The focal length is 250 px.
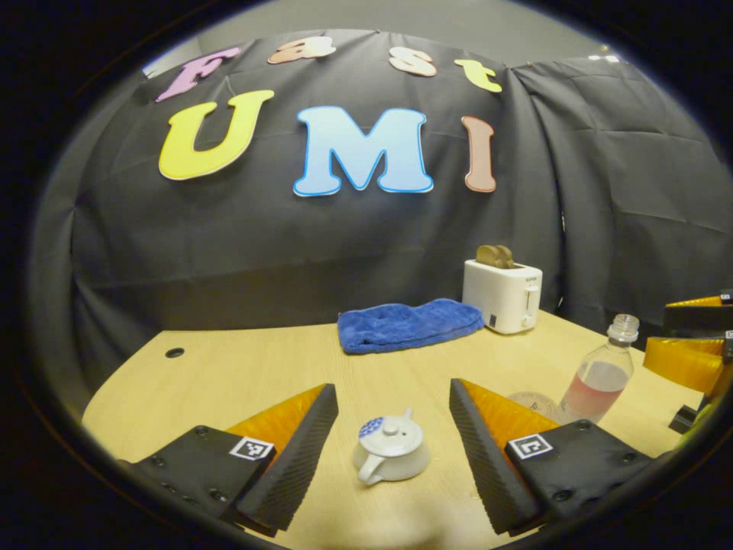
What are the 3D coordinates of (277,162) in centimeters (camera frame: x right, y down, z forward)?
(-24.0, -33.7, 55.2)

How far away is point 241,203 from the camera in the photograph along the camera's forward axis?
21.79 inches

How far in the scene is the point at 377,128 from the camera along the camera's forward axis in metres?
0.58

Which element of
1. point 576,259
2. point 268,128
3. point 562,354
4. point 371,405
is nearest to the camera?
point 371,405

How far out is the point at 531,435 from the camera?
0.06 meters

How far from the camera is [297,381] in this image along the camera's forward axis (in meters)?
0.39

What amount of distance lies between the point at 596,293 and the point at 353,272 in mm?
848

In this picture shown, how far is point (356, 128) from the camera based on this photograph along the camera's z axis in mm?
569

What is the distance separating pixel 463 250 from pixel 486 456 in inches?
27.82

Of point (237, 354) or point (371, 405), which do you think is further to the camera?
point (237, 354)

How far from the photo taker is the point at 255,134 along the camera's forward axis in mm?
524

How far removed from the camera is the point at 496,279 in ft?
1.68

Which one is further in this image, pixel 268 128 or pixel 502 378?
pixel 268 128

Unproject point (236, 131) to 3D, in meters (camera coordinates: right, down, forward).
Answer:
(-0.358, -0.436, 0.474)

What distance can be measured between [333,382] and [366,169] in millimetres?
575

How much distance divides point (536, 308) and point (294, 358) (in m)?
0.59

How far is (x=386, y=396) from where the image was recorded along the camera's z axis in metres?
0.34

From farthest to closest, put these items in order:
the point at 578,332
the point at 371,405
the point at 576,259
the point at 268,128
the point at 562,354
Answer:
1. the point at 576,259
2. the point at 268,128
3. the point at 578,332
4. the point at 562,354
5. the point at 371,405

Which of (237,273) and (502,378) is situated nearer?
(502,378)

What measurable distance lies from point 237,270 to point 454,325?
57.1 centimetres

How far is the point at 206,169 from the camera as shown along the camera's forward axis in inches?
18.90

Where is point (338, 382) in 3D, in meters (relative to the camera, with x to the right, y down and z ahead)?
(-0.053, 0.214, 0.392)

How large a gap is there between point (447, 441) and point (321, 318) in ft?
1.61
